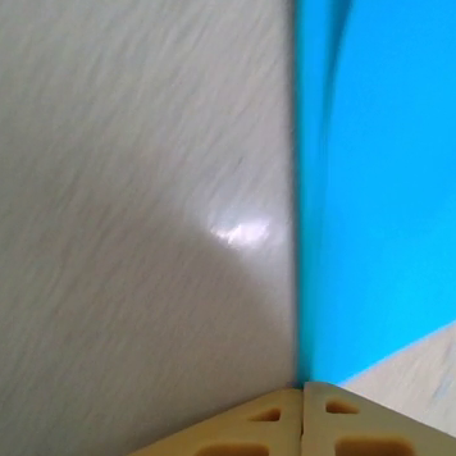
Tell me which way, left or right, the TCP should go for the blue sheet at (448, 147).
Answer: right
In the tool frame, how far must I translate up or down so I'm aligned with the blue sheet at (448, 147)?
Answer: up by 44 millimetres
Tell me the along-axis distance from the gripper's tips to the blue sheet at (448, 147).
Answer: ~20 millimetres
